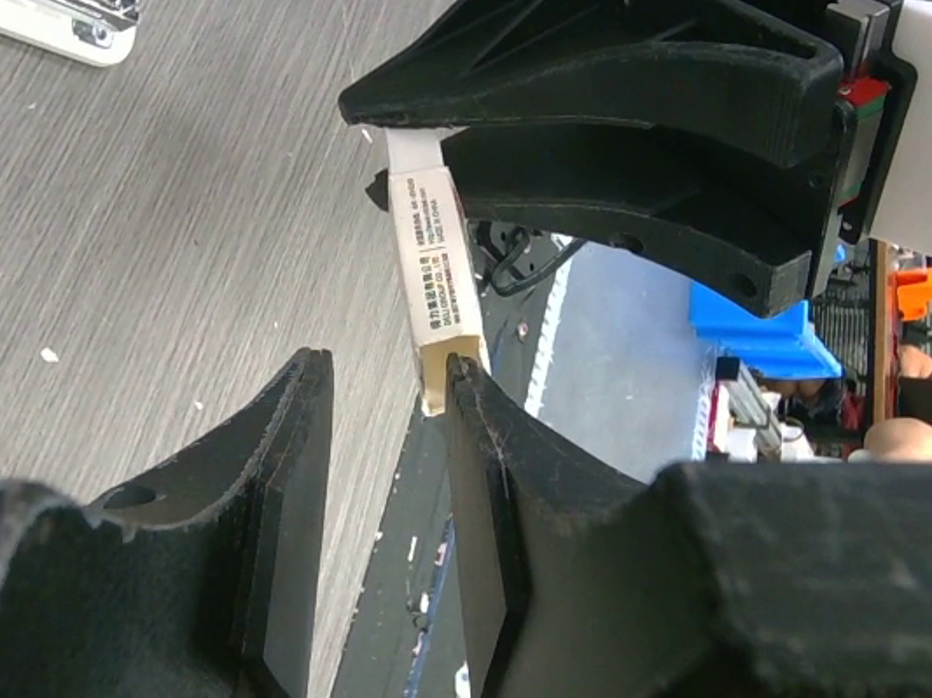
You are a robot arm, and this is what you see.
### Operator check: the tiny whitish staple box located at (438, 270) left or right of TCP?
The answer is right.

